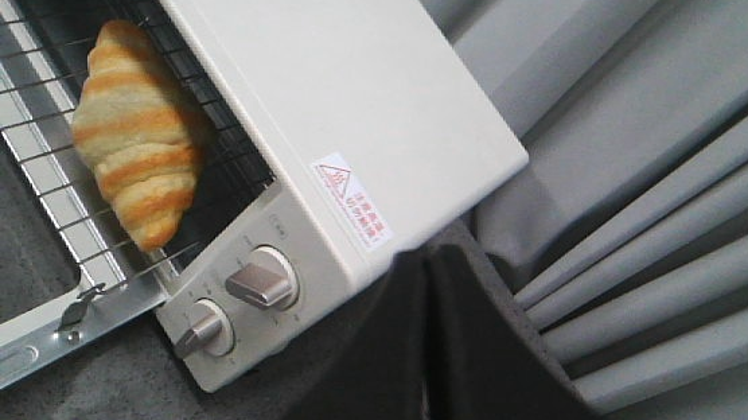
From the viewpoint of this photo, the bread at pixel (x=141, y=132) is 0.385 m away.
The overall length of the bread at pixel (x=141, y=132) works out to 0.105 m.
